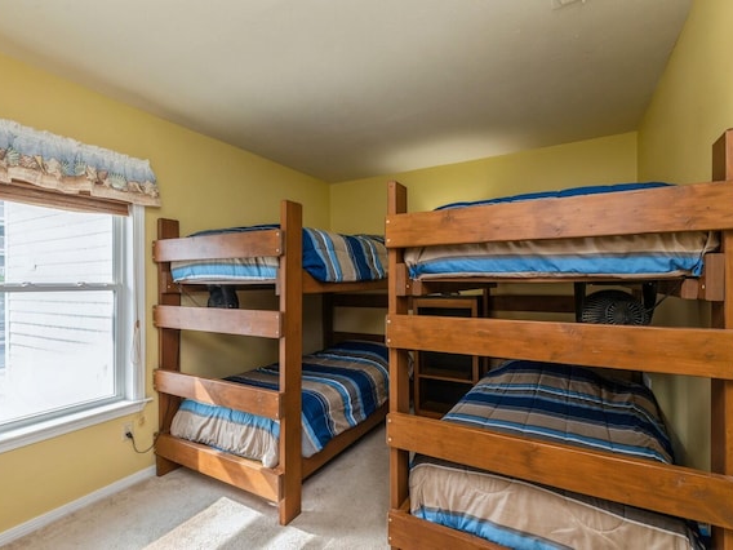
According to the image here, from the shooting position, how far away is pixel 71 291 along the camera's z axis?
2155mm

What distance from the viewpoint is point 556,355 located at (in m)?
1.26

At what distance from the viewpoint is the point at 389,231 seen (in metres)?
1.58

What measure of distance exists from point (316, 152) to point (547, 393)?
2.58 metres

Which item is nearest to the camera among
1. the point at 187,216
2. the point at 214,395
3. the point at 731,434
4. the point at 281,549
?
the point at 731,434

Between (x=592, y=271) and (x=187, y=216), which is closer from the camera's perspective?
(x=592, y=271)

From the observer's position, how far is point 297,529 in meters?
1.89

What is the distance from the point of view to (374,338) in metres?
4.07

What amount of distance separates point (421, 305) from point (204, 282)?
189cm

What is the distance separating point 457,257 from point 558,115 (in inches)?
72.6

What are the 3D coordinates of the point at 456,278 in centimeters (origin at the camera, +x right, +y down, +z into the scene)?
(36, 1, 153)

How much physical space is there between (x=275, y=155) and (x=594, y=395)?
3.02m

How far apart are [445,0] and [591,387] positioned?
2230 mm

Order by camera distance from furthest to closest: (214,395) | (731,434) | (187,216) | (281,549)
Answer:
1. (187,216)
2. (214,395)
3. (281,549)
4. (731,434)

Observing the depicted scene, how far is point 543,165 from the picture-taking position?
3.30 m

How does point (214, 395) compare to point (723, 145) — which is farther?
point (214, 395)

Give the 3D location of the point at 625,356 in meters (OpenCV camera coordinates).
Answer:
(0.80, 0.25, 1.17)

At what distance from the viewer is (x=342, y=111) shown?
2.53m

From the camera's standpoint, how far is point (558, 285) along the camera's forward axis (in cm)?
326

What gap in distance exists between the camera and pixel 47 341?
2.05m

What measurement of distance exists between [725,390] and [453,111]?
2096mm

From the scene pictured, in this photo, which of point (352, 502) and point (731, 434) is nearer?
point (731, 434)

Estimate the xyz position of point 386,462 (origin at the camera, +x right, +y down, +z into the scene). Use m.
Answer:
(0.13, 1.30, 2.58)
